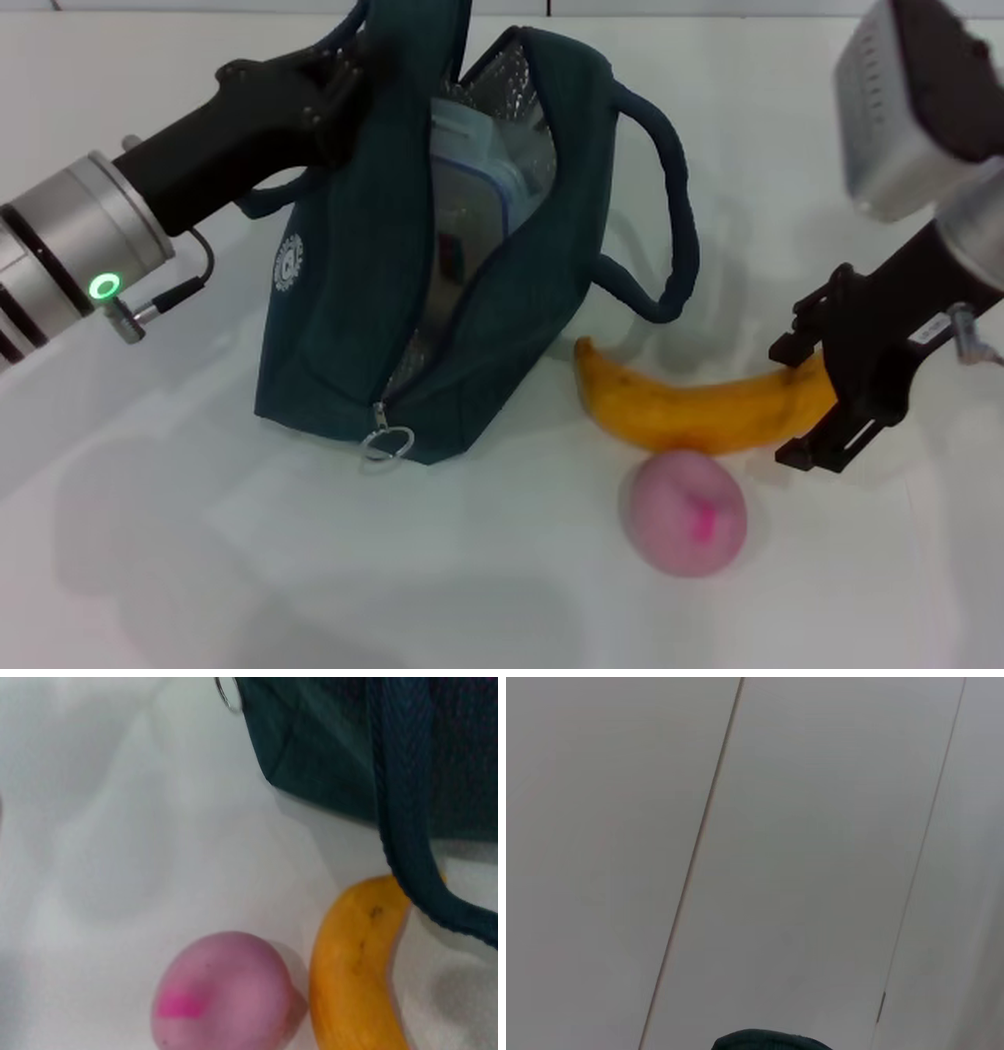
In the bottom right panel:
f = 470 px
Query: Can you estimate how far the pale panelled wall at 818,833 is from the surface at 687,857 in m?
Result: 0.165
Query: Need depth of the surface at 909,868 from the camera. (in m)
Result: 0.633
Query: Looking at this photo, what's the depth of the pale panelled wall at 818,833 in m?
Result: 0.493
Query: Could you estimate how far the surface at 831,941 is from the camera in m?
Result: 0.541
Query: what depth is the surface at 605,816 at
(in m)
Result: 0.331
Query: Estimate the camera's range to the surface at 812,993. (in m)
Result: 0.533
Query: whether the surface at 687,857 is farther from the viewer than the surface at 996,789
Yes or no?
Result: no
